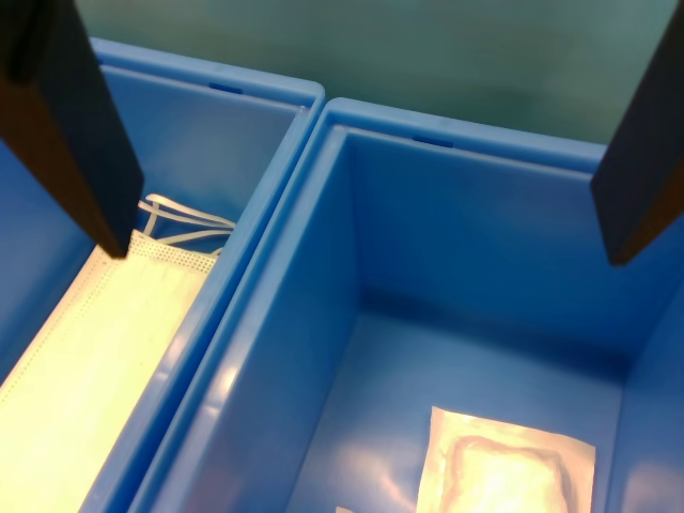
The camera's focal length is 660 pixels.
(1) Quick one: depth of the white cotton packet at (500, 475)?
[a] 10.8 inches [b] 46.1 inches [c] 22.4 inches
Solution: a
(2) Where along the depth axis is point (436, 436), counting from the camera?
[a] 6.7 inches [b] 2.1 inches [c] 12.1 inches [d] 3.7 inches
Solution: c
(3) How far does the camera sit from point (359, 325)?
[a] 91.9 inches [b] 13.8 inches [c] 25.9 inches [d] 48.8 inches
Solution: b
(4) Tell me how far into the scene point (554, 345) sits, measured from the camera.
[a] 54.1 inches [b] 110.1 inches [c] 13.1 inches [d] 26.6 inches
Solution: c
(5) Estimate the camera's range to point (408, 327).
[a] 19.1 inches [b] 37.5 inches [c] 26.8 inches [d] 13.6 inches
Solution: d
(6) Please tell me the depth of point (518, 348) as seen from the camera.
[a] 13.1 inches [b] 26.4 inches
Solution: a
